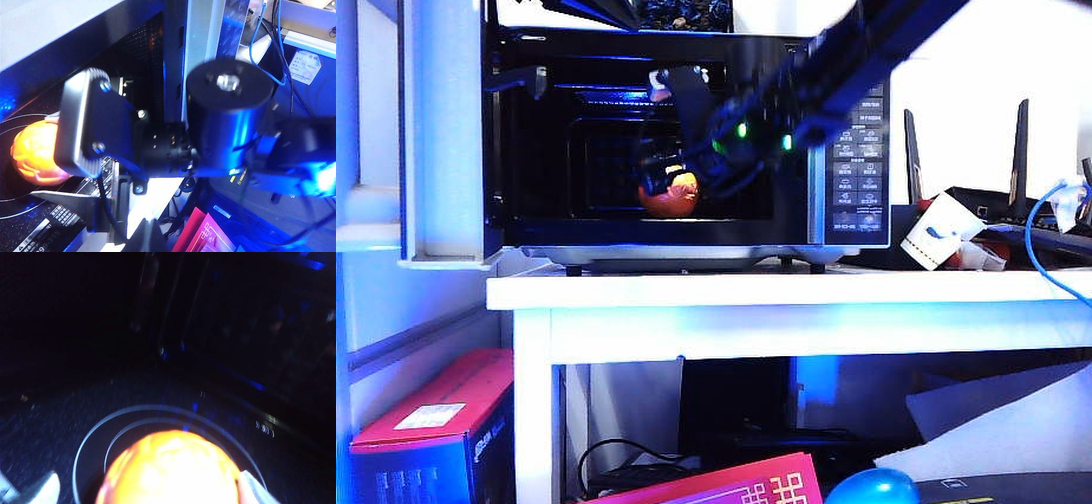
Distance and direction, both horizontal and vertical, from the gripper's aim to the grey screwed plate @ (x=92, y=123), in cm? left by 4.2 and up by 0.8
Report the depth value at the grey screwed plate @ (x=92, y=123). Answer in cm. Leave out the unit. 15.1
